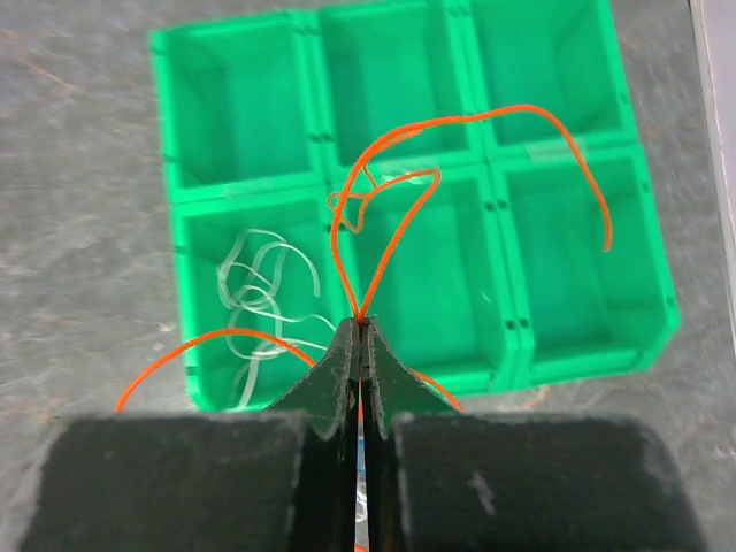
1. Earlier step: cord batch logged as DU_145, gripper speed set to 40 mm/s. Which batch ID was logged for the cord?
DU_145
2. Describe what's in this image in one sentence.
A dark two-fingered gripper pinches an orange cord above a group of six green compartments, one of which has pale stringy strands in it, on a mottled grey surface.
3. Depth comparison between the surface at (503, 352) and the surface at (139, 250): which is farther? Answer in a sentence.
Of the two, the surface at (503, 352) and the surface at (139, 250), the farther is the surface at (139, 250).
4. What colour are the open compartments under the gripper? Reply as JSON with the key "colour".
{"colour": "green"}
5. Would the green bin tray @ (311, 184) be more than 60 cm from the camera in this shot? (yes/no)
No.
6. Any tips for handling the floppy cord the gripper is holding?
Keep the jaws closed on it and move slowly so the loose ends don't snag on the bin edges.
